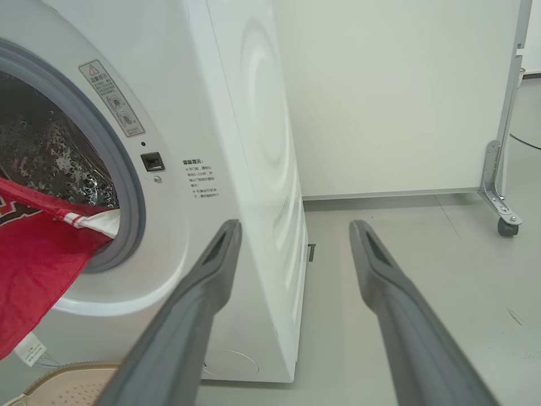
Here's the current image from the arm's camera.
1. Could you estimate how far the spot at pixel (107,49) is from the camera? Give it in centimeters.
The spot at pixel (107,49) sits about 26.3 cm away.
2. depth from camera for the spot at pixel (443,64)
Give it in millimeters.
The depth is 722 mm.
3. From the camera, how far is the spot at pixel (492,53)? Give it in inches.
Its depth is about 27.1 in.
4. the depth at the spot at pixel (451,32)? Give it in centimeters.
Depth: 68.8 cm.
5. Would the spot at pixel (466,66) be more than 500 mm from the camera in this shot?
Yes
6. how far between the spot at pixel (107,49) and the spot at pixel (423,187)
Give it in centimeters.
Around 91.4 cm, point to point.
